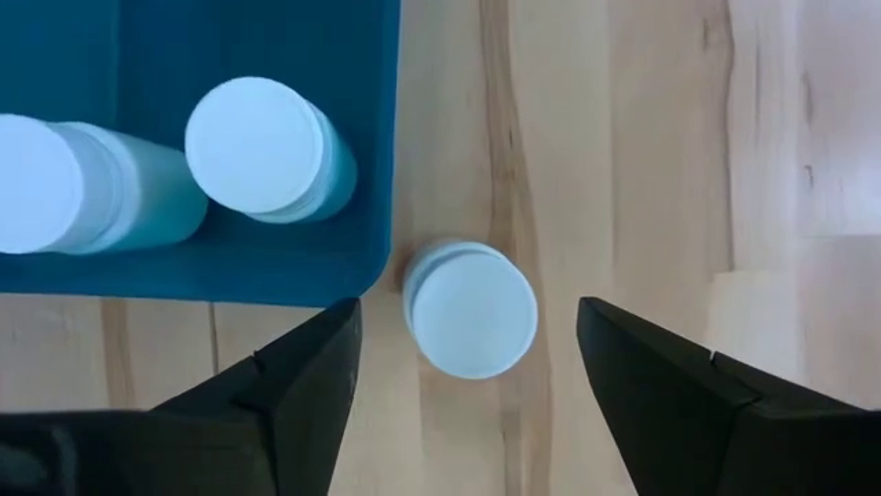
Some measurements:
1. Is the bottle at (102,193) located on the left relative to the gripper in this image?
Yes.
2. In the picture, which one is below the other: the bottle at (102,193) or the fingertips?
The fingertips.
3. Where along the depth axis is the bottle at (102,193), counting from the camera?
12.2 centimetres.
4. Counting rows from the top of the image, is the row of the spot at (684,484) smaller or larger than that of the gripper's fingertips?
Larger.
